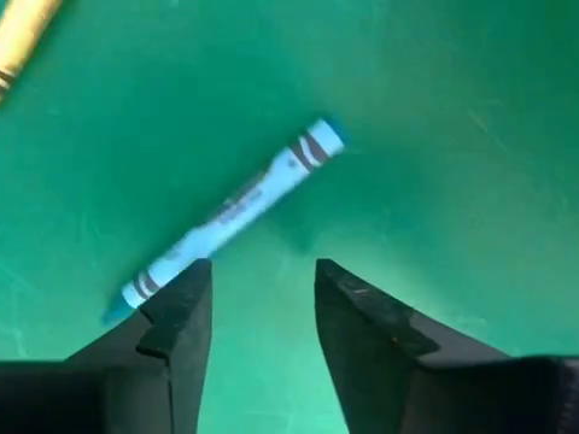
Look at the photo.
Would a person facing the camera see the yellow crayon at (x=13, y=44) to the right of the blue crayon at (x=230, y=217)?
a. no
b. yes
b
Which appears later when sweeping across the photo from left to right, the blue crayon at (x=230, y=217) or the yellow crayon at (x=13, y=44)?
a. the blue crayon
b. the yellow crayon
a
